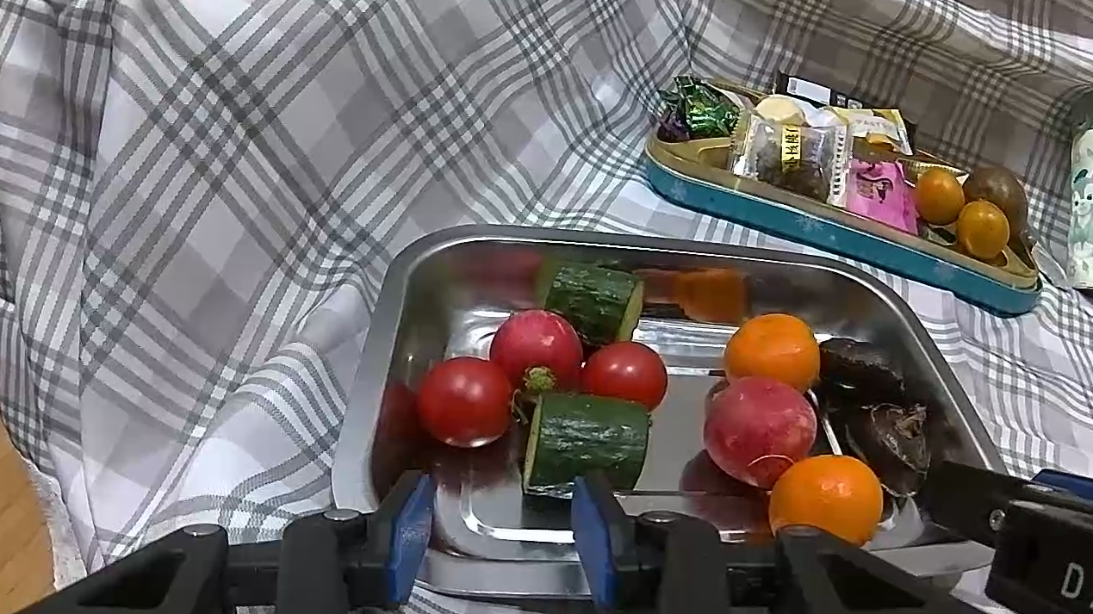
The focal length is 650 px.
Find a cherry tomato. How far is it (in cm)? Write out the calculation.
Location: (463, 394)
Edges: (418, 402), (510, 402)
Span in the image = 510 - 418 = 92 px
True span: about 3.2 cm
Depth = focal length * true span / span in the image = 650 * 3.2 / 92 = 22.6 cm
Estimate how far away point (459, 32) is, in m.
0.324
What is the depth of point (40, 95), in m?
0.238
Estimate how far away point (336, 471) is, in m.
0.187
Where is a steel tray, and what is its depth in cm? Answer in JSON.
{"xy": [501, 542], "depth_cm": 21.1}
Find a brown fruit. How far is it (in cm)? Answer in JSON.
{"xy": [990, 181], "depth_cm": 35.3}
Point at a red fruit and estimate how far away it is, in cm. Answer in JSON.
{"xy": [760, 426], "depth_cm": 21.2}
